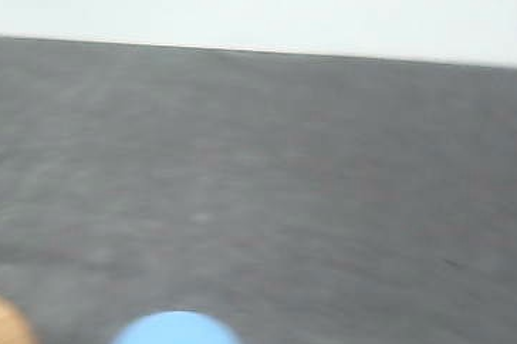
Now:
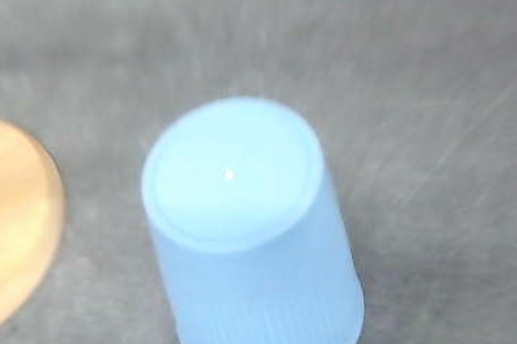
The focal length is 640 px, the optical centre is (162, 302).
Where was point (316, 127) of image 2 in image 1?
[241, 342]
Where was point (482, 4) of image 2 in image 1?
[367, 276]
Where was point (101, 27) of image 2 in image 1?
[88, 243]
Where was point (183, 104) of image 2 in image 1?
[143, 309]
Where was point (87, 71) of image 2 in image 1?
[72, 272]
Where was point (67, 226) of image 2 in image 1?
out of view
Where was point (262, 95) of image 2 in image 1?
[204, 313]
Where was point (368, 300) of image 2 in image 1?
out of view
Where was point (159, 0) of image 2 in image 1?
[136, 232]
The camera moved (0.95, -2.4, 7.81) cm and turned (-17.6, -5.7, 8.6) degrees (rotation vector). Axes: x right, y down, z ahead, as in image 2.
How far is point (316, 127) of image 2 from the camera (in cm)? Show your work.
Match in image 1: (241, 342)
Lens distortion: small
Corrected for the turn = (241, 342) rotated by (17.6, 5.7, -8.6) degrees = (301, 123)
Shift in x = 301 − 316 = -15 px
Pixels from centre = 301 − 162 = 139 px
Depth = (focal length × move right − pixels from centre × move ahead) / shift = (640 × 0.95 − 139 × 7.81) / (-15) = (608 − 1085.59) / (-15) = -477.59 / (-15) = 31.8 cm
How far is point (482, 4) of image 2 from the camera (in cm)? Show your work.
Match in image 1: (367, 276)
Lens distortion: small
Corrected for the turn = (367, 276) rotated by (17.6, 5.7, -8.6) degrees = (435, 25)
Shift in x = 435 − 482 = -47 px
Pixels from centre = 435 − 162 = 273 px
Depth = (focal length × move right − pixels from centre × move ahead) / shift = (640 × 0.95 − 273 × 7.81) / (-47) = (608 − 2132.13) / (-47) = -1524.13 / (-47) = 32.4 cm
